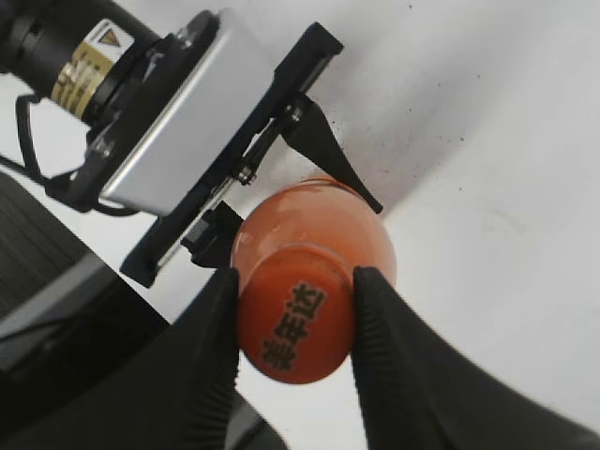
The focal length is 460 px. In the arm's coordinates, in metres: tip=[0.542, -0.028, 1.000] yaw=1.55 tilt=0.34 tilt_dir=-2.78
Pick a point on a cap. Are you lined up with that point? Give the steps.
Cap: at (295, 320)
Where the gripper would land: (297, 304)
Gap right in the picture: about 0.001 m
Gap up in the picture: about 0.000 m
Picture right, in the arm's axes = (cos(yaw), sin(yaw)) = (cos(1.55), sin(1.55)) = (0.021, 1.000)
Picture up, in the arm's axes = (-sin(yaw), cos(yaw)) = (-1.000, 0.021)
Move = gap right * picture right + gap up * picture up = 0.001 * (0.021, 1.000) + 0.000 * (-1.000, 0.021) = (0.000, 0.001) m
Target = tip + move = (0.542, -0.028) + (0.000, 0.001) = (0.542, -0.027) m
Length of the move = sqrt(0.000^2 + 0.001^2) = 0.001 m
Lined up (within 0.02 m)? 0.001 < 0.02, so yes
